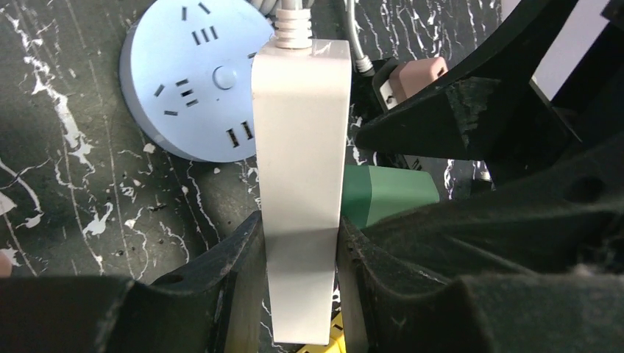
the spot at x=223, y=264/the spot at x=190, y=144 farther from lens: the spot at x=190, y=144
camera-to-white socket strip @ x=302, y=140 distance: 10.3 cm
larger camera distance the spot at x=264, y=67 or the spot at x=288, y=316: the spot at x=288, y=316
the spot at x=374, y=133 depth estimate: 18.1 cm
